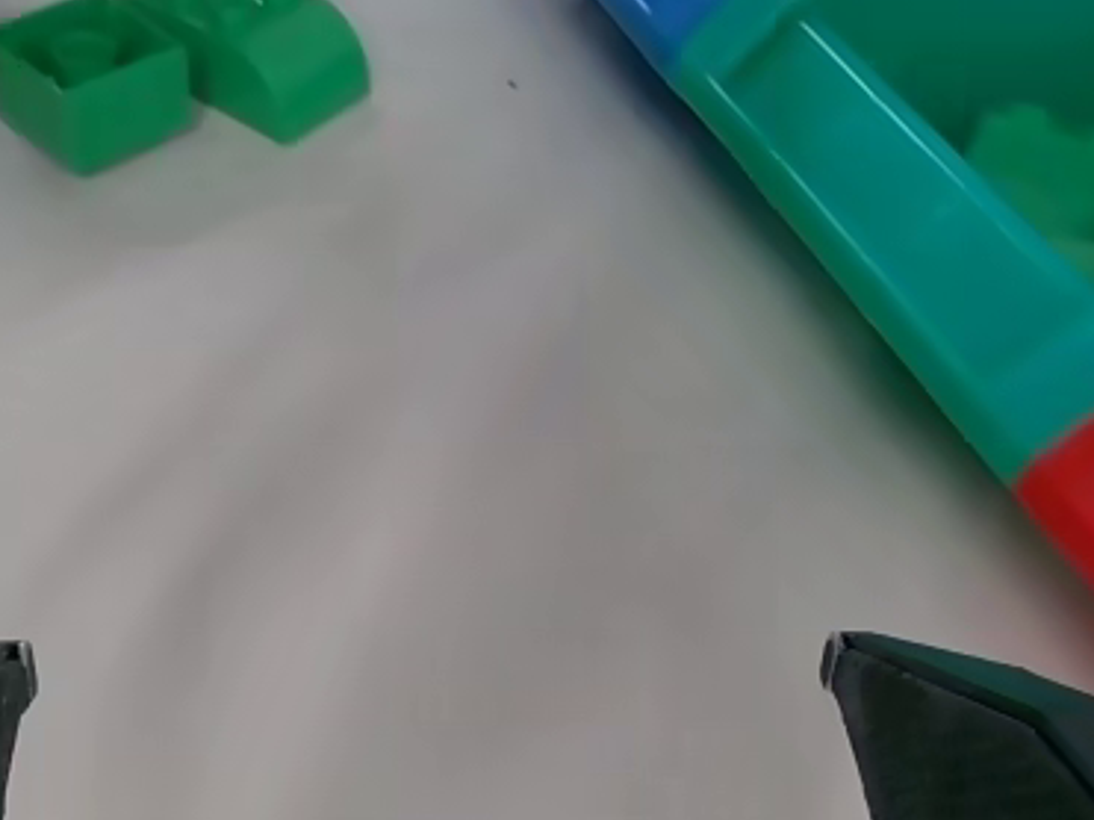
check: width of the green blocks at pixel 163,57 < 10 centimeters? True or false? true
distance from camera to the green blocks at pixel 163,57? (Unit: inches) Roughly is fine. 10 inches.
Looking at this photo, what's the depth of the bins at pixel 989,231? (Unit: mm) Its depth is about 189 millimeters.
